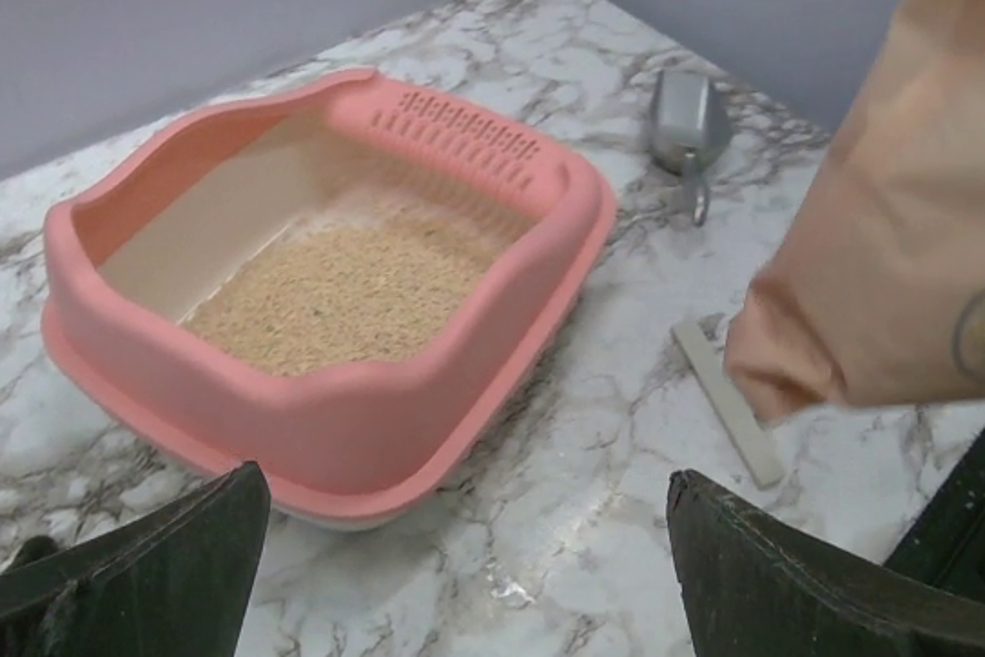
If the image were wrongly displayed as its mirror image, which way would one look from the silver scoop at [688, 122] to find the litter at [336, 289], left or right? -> right
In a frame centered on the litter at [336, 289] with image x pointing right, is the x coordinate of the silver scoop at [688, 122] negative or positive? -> positive
